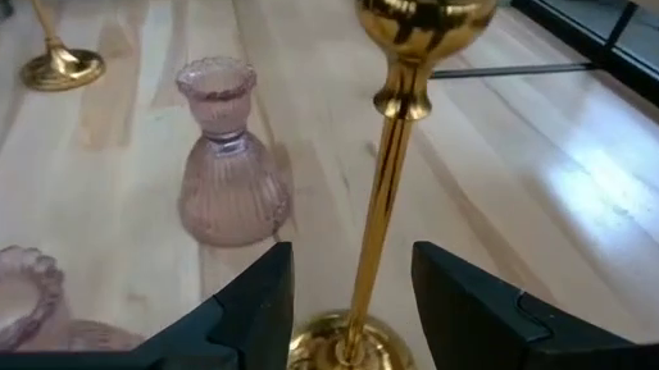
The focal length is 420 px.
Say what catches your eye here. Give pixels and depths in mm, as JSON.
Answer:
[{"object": "pink holder", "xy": [228, 169], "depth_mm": 227}]

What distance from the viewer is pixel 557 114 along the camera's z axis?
0.36 metres

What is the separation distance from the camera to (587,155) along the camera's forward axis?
12.52 inches

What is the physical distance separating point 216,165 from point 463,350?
17.6 centimetres

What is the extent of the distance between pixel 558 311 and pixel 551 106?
1.137 feet

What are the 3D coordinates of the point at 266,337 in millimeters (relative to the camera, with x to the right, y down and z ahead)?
(-11, 26, 70)

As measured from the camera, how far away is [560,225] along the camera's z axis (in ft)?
0.86

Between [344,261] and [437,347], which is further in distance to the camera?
[344,261]

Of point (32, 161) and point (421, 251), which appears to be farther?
point (32, 161)

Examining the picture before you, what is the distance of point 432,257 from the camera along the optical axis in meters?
0.09

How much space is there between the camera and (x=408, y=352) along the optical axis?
19.3cm

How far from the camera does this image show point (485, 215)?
26.6 centimetres

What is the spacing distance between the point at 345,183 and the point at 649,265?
185 millimetres

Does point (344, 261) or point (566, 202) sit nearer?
point (344, 261)

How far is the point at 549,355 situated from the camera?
5.6 centimetres

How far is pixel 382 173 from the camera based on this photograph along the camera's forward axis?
3.80 inches

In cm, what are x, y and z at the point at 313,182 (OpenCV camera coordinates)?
(-1.1, -0.2, 28.1)

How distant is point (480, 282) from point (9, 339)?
0.395ft
